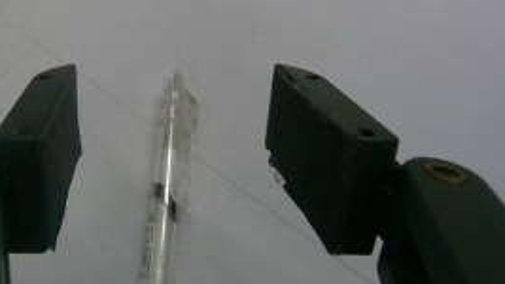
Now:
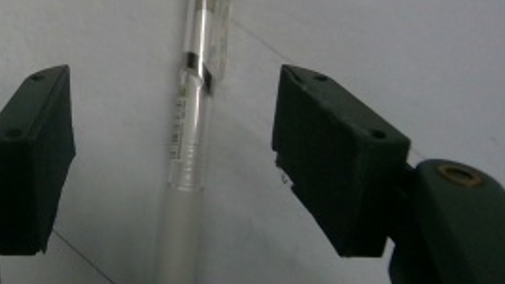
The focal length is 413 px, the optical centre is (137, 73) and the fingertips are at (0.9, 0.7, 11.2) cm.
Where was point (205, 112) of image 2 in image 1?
[171, 236]
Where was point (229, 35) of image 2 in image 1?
[191, 169]
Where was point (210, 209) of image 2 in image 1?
out of view
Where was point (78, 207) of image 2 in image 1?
out of view
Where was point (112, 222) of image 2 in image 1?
out of view
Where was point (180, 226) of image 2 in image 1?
out of view
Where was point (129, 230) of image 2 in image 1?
out of view
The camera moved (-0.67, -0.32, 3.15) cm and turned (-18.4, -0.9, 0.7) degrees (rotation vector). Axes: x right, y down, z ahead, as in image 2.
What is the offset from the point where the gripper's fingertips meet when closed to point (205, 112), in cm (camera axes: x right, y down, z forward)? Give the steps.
Match in image 1: (171, 236)
Lens distortion: small
Without the rotation = (171, 236) rotated by (18.4, 0.9, -0.7) degrees = (176, 95)
Disparity in x = 176 - 205 = -29 px
Pixels from centre = 176 - 137 = 39 px
Depth = (focal length * move right - pixels from centre * move ahead) / disparity = (413 * (-0.67) - 39 * 3.15) / (-29) = (-276.71 - 122.85) / (-29) = -399.56 / (-29) = 13.8 cm
Right of the camera = (x - centre x) * depth / focal length = (205 - 137) * 13.8 / 413 = 2.3 cm
Down from the camera = (y - centre y) * depth / focal length = (112 - 73) * 13.8 / 413 = 1.3 cm
Offset = (right, down, depth) - fingertips = (2.3, 1.3, 13.8) - (0.9, 0.7, 11.2) = (1.4, 0.6, 2.6) cm
Between the fingers? no
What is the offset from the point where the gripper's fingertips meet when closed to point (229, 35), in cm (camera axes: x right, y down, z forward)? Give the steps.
Match in image 1: (191, 169)
Lens distortion: small
Without the rotation = (191, 169) rotated by (18.4, 0.9, -0.7) degrees = (197, 34)
Disparity in x = 197 - 229 = -32 px
Pixels from centre = 197 - 137 = 60 px
Depth = (focal length * move right - pixels from centre * move ahead) / disparity = (413 * (-0.67) - 60 * 3.15) / (-32) = (-276.71 - 189) / (-32) = -465.71 / (-32) = 14.6 cm
Right of the camera = (x - centre x) * depth / focal length = (229 - 137) * 14.6 / 413 = 3.3 cm
Down from the camera = (y - centre y) * depth / focal length = (35 - 73) * 14.6 / 413 = -1.3 cm
Offset = (right, down, depth) - fingertips = (3.3, -1.3, 14.6) - (0.9, 0.7, 11.2) = (2.4, -2.0, 3.4) cm
Between the fingers? no
